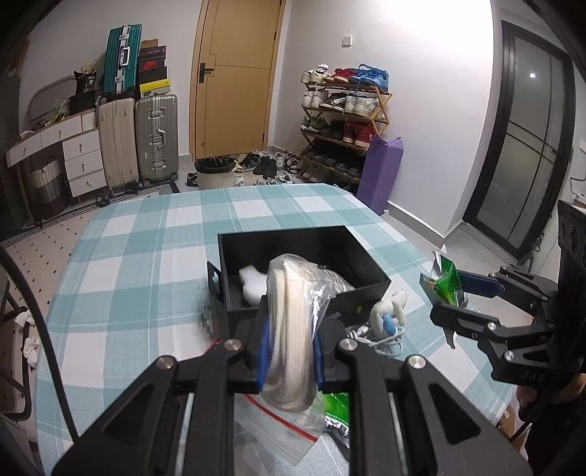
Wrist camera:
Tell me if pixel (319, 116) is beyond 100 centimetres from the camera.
Yes
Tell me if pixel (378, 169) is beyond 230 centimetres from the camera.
No
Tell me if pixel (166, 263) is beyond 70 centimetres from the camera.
No
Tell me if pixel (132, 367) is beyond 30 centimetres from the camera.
No
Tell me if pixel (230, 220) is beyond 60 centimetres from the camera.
No
